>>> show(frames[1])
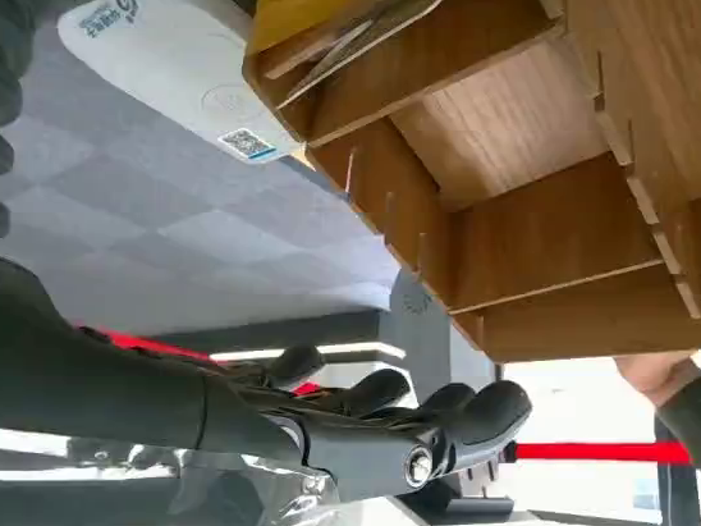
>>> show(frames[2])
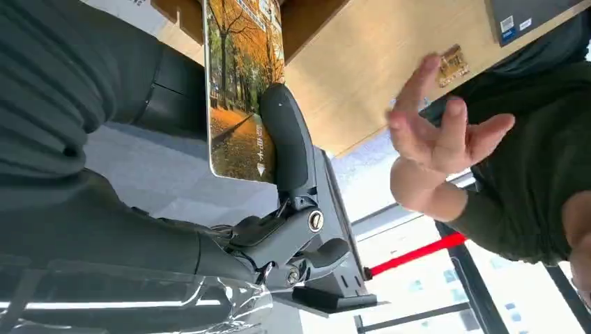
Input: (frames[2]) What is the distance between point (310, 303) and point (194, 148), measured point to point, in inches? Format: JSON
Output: {"value_in": 44.8}
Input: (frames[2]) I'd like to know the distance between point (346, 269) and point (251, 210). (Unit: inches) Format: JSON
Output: {"value_in": 60.0}
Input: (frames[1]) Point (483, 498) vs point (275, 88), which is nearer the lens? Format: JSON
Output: {"value": "point (275, 88)"}
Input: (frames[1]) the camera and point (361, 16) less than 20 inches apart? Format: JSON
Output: {"value": true}
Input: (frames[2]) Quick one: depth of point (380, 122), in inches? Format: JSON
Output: {"value_in": 24.3}
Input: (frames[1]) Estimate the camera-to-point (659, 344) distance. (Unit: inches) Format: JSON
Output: {"value_in": 8.2}
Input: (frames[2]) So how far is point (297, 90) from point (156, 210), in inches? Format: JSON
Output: {"value_in": 86.6}
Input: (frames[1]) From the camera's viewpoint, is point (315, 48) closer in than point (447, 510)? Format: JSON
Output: {"value": true}
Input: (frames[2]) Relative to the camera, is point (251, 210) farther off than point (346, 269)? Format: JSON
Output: {"value": true}
